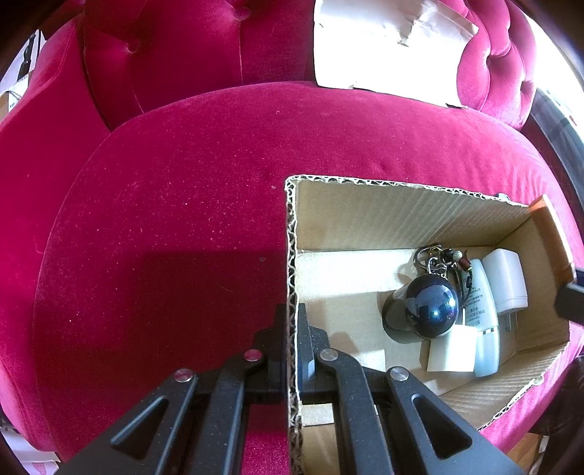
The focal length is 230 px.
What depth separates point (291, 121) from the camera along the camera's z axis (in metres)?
0.213

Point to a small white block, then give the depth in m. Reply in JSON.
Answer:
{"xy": [453, 353], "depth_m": 0.095}

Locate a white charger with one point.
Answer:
[506,283]

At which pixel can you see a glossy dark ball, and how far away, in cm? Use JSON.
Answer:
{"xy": [431, 305], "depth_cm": 9.5}

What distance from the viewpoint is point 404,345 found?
0.120 meters

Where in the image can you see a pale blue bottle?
(482, 318)

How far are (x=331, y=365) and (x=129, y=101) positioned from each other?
0.459m

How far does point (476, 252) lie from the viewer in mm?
146

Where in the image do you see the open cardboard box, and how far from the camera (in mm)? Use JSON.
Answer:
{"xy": [402, 216], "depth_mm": 111}

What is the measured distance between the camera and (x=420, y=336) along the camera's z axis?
0.320 ft

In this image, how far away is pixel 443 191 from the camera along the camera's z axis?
0.089m

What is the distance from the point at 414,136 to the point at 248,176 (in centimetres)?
20.0

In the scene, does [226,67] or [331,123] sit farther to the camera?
[226,67]

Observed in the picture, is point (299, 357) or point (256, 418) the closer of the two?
point (299, 357)

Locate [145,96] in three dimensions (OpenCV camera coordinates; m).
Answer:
(-0.244, -0.267, 0.252)

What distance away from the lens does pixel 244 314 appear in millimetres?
130

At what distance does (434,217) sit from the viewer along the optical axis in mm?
112

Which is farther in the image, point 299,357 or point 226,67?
point 226,67

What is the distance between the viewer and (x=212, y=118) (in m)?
0.221

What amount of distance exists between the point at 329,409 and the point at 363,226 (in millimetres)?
109

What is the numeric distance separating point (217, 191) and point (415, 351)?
0.618ft

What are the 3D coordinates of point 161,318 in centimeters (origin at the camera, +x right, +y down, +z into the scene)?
(-8.5, 4.4, 12.8)
